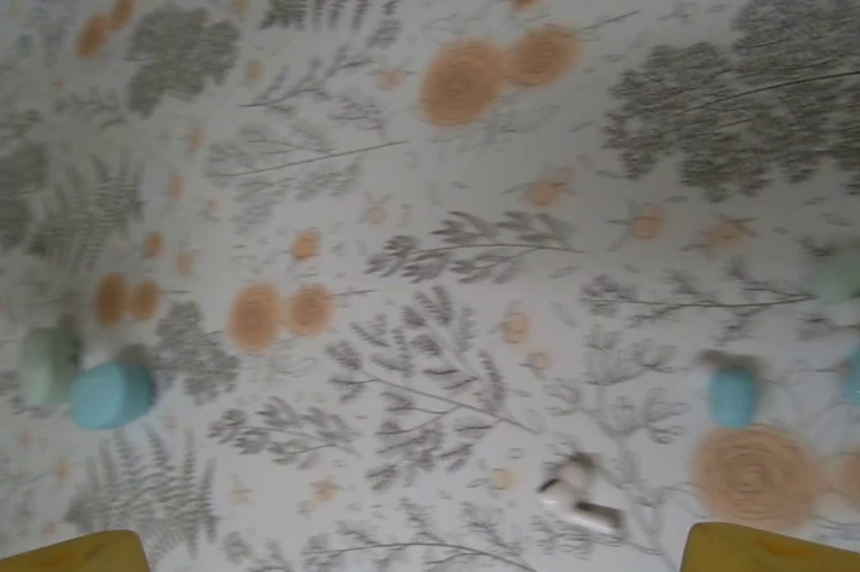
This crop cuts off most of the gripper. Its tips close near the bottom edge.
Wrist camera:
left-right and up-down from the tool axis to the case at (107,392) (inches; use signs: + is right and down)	(-7.5, 4.2)
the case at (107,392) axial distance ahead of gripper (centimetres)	23.7
